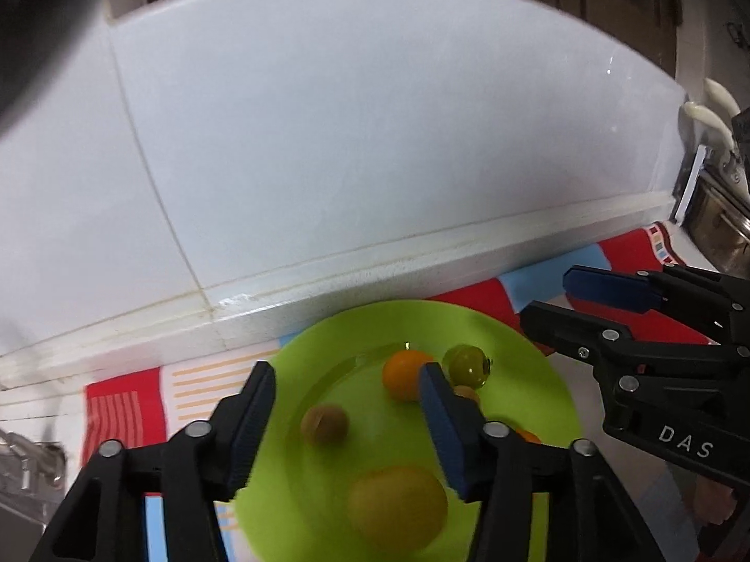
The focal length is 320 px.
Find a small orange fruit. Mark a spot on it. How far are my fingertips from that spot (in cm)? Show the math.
Where the fingertips would meet: at (346, 370), depth ≈ 13.1 cm
Small orange fruit: at (400, 371), depth ≈ 18.4 cm
Forward = object depth − fingertip depth = 18.4 − 13.1 = 5.3 cm
Right of the fingertips ≈ 3.3 cm
Down from the fingertips ≈ 1.5 cm
Total distance = √(forward² + right² + down²) = √(5.3² + 3.3² + 1.5²) = 6.4 cm
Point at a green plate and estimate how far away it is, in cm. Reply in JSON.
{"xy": [291, 506], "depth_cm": 14.6}
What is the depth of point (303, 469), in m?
0.167
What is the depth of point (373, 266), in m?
0.236
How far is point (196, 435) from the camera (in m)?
0.074
